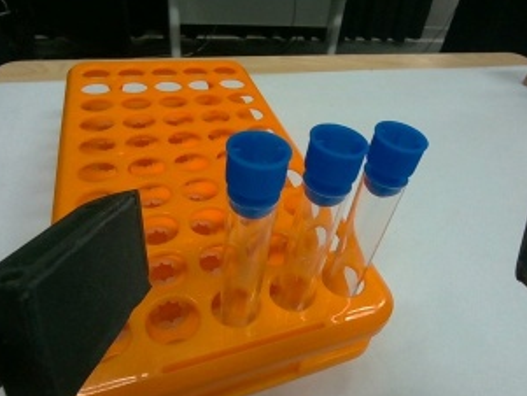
**Jaw opening for the blue cap at (258, 151) in inches?**
0.6 inches.

**Nearer to camera: the blue-capped tube at (398, 148), or the orange rack at (154, 113)?**
The blue-capped tube.

**What is the distance between the camera and the blue cap at (258, 151) in inches?**
3.8 inches.

